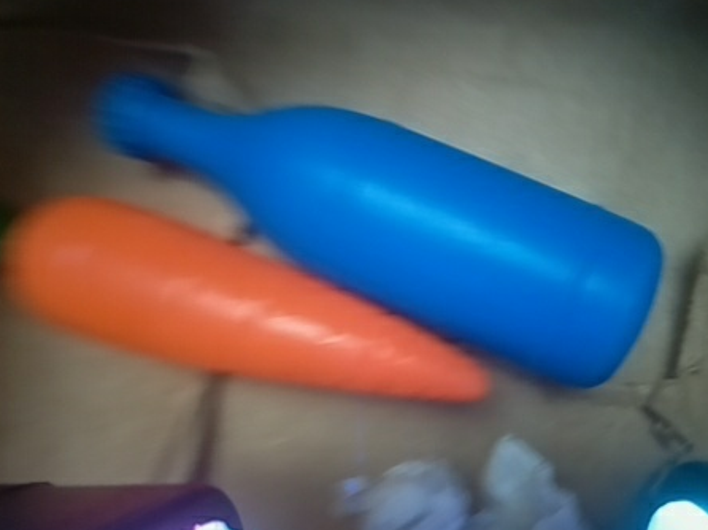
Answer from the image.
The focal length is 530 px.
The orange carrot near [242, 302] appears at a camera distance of 9.5 centimeters.
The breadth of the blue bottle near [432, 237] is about 3.1 centimeters.
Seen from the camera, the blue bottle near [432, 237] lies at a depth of 9.1 centimeters.
